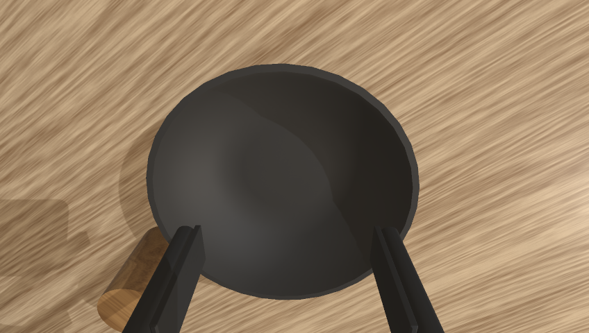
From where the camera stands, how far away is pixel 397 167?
0.157 m

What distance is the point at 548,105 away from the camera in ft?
0.556

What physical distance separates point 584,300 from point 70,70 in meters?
0.353

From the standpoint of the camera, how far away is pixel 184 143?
6.30 inches

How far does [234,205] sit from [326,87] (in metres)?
0.090

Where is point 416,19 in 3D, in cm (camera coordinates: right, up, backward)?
(5.7, 6.9, -15.3)

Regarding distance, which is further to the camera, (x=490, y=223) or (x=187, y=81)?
(x=490, y=223)

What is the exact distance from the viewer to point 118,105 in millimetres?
174

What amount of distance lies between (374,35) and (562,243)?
0.181 metres

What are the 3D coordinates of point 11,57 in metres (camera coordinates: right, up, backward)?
(-0.143, 0.055, -0.165)

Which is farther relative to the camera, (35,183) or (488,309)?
(488,309)

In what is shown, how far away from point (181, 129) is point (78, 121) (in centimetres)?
7.2

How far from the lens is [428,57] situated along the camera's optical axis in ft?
0.527

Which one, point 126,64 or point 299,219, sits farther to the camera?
point 299,219

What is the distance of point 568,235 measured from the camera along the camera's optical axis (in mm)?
205

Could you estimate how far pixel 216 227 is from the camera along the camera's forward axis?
0.615ft

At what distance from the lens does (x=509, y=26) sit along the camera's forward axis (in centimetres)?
15.4
